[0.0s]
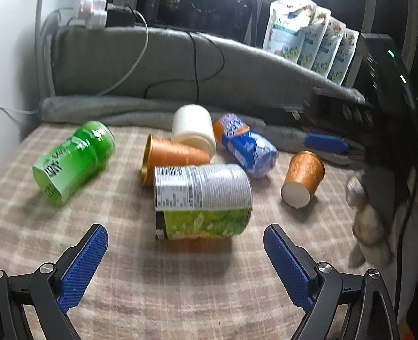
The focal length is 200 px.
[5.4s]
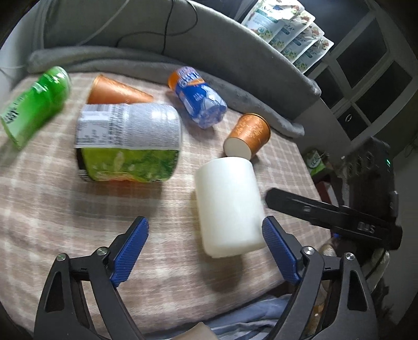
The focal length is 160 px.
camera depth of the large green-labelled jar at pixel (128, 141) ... 12 centimetres
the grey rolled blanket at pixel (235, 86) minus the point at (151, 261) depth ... 21 centimetres
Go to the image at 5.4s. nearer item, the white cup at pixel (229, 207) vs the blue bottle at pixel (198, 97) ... the white cup
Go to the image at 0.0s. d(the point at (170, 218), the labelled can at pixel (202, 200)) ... 3 centimetres
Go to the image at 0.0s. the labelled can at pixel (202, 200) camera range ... 18 centimetres
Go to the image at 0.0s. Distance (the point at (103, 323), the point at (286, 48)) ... 64 centimetres
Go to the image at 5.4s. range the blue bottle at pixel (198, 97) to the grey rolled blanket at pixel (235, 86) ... 17 centimetres
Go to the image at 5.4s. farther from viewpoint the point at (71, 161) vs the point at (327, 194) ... the point at (327, 194)
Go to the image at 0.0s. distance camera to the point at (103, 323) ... 12 centimetres
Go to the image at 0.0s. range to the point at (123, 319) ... 13 centimetres
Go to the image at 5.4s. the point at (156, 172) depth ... 14 centimetres
